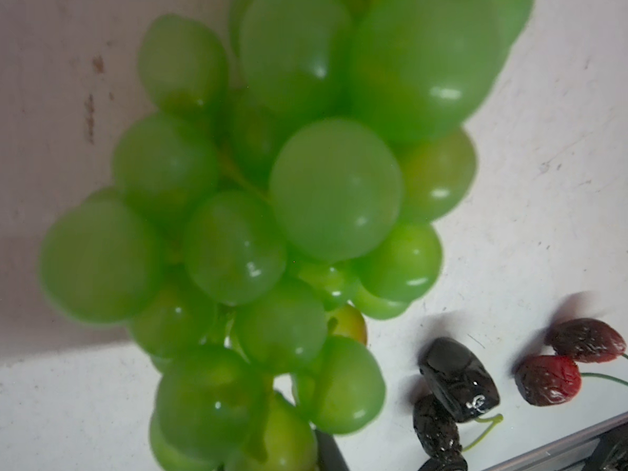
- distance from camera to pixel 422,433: 168 mm
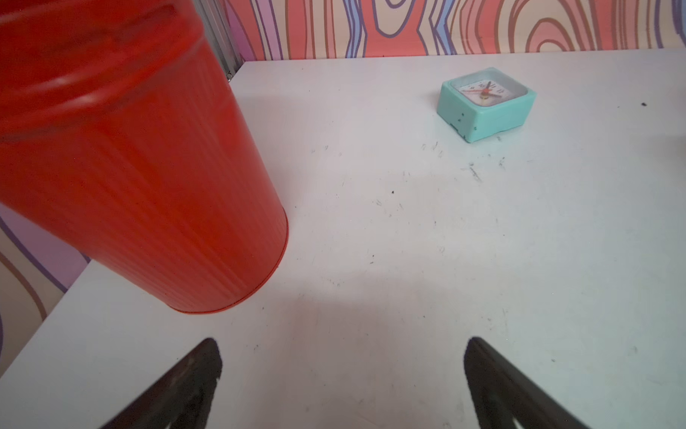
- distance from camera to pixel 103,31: 66 mm
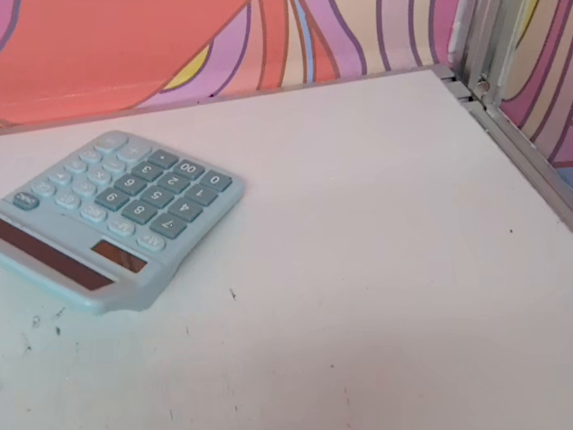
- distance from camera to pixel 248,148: 391 mm
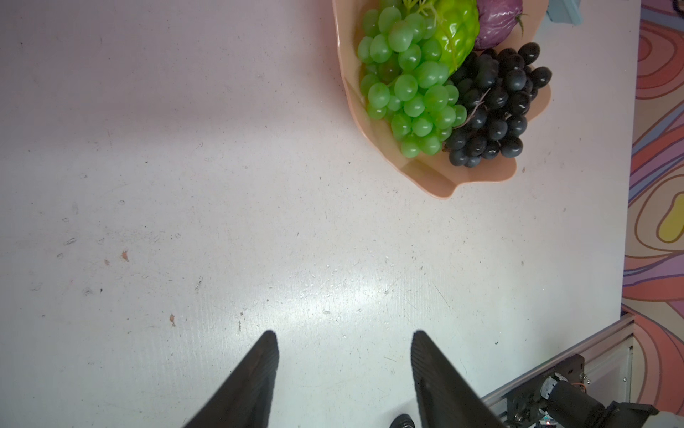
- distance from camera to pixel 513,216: 359 mm
